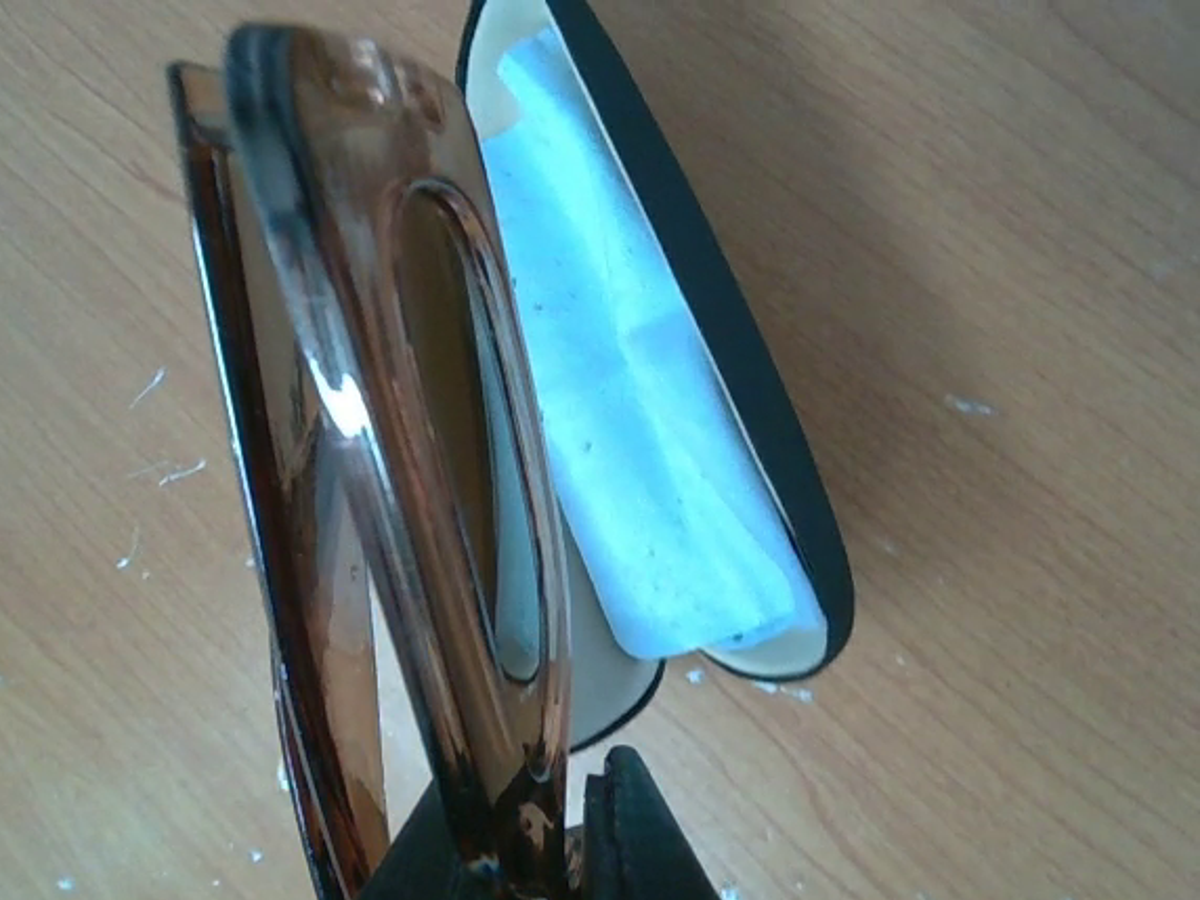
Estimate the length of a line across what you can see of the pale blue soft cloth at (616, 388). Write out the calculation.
Real size ≈ 13.4 cm
Edges: (507, 133), (727, 646)
Size in pixels = √((727 - 507)² + (646 - 133)²) = 558 px
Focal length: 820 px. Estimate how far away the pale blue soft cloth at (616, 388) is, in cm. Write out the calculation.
Distance = focal length × real size / size in pixels = 820 × 13.4 / 558 = 19.7 cm
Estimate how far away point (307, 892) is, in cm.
26.1
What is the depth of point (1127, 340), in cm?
17.0
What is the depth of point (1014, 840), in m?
0.187
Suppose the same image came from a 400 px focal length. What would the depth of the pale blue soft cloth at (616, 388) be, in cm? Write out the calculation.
Distance = focal length × real size / size in pixels = 400 × 13.4 / 558 = 9.6 cm
